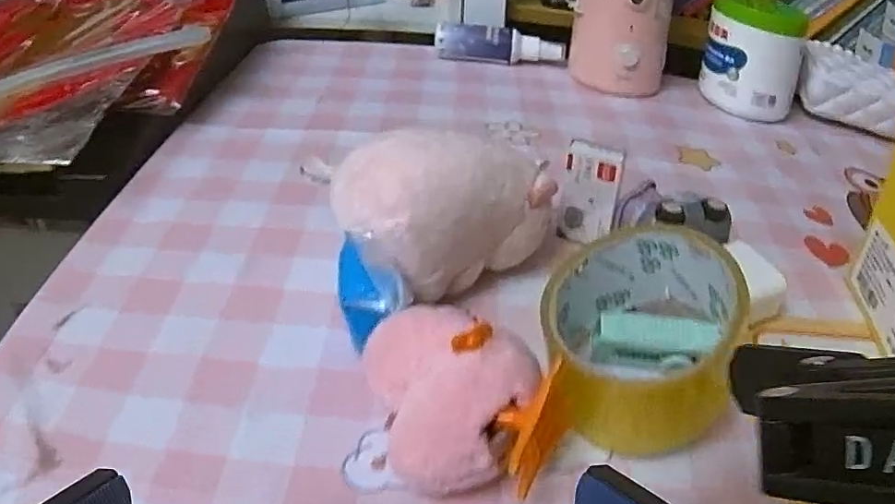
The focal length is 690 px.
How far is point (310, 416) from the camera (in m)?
0.283
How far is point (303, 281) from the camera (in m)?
0.353
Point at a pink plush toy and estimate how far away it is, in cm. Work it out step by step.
Position in the image: (437, 368)
Edges: (402, 481), (474, 317)
Span in pixels = √((474 - 402)² + (481 - 317)²) = 179 px
Actual span ≈ 6.3 cm
Depth = focal length × actual span / span in pixels = 690 × 6.3 / 179 = 24.3 cm
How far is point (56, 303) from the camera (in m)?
0.342
